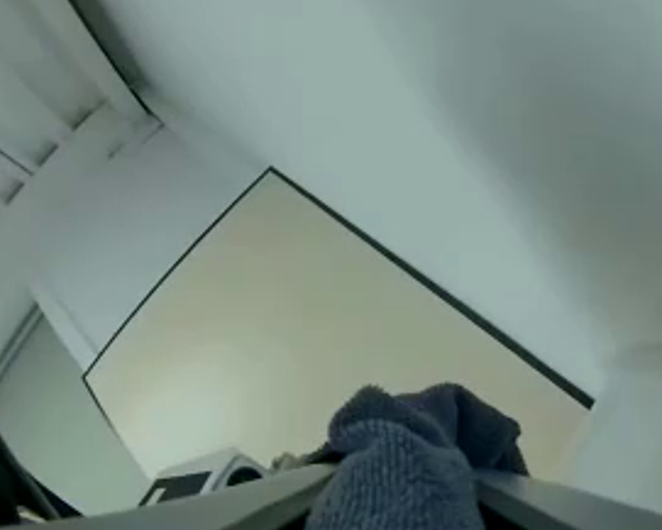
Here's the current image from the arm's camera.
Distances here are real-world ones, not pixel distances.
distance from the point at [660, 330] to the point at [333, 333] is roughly 29.1 inches
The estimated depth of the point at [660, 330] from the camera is 15.2 inches.
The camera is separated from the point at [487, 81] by 13.4 inches.
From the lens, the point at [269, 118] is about 35.8 inches away.
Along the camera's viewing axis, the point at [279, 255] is 43.0 inches out.
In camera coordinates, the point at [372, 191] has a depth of 31.3 inches.
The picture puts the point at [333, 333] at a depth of 37.9 inches.
